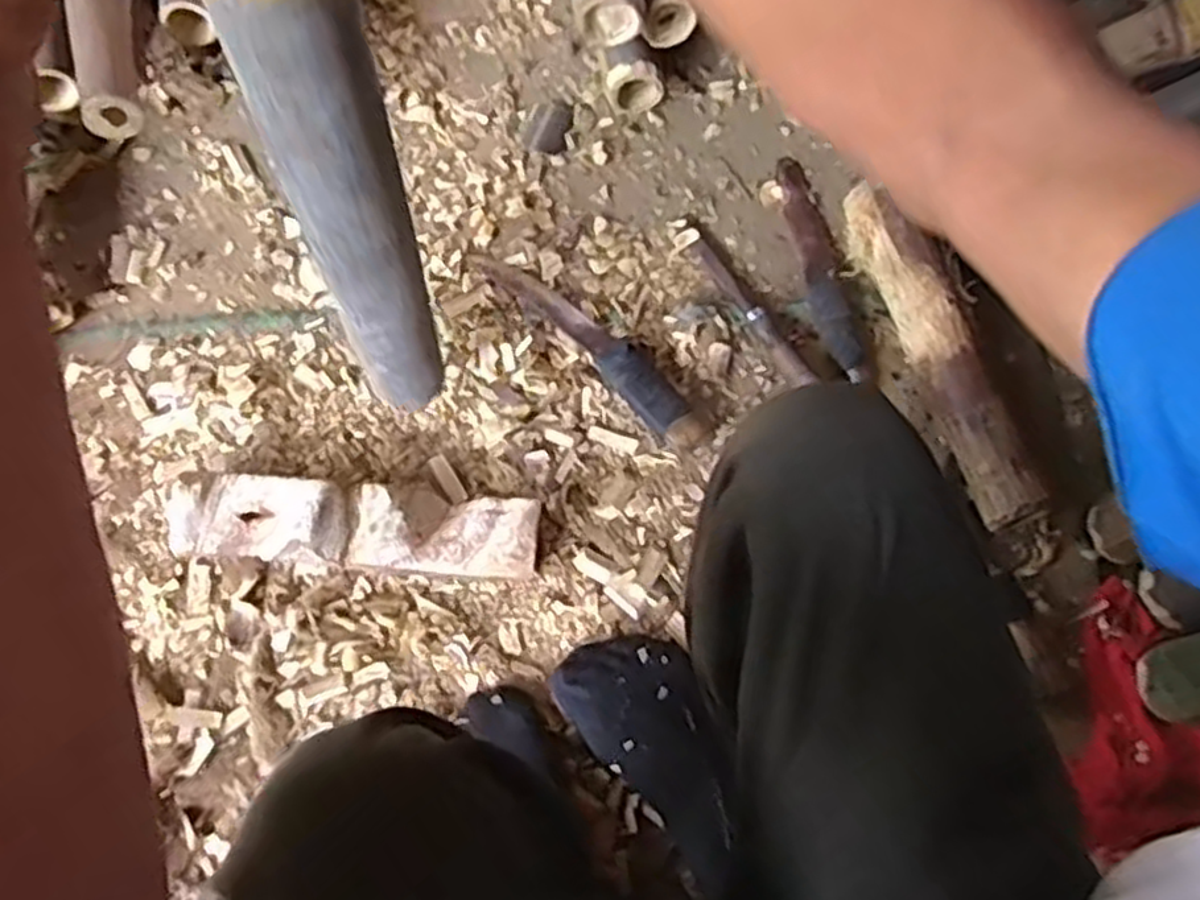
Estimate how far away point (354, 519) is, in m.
0.751
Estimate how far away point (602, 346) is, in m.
0.854
